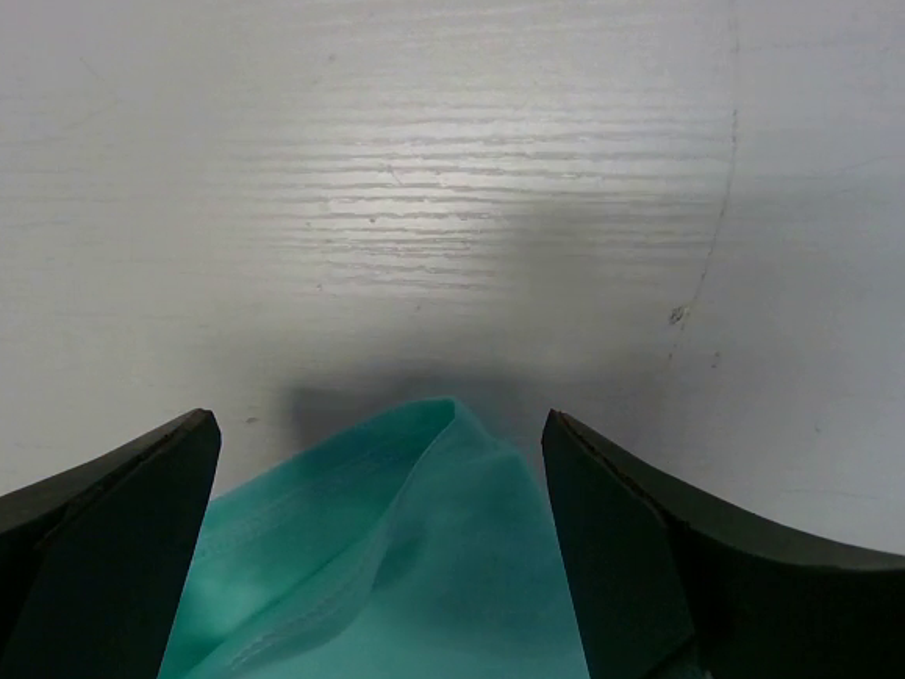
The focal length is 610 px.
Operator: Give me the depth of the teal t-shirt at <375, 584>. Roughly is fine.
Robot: The distance between the camera and the teal t-shirt at <375, 584> comes out to 19 cm.
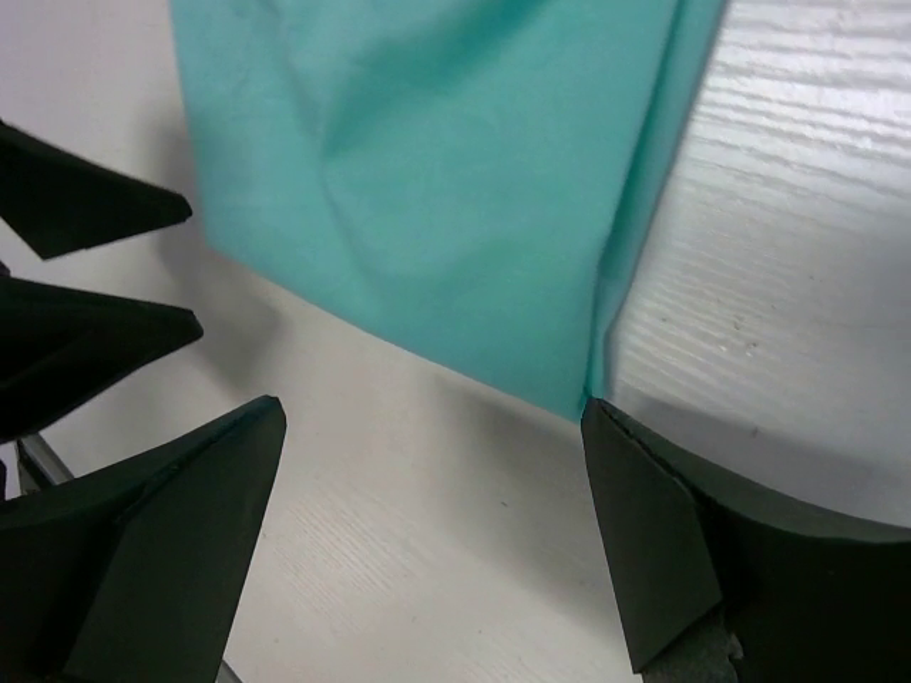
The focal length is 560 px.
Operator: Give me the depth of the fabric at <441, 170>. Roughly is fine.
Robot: The distance between the camera and the fabric at <441, 170> comes out to 18 cm.
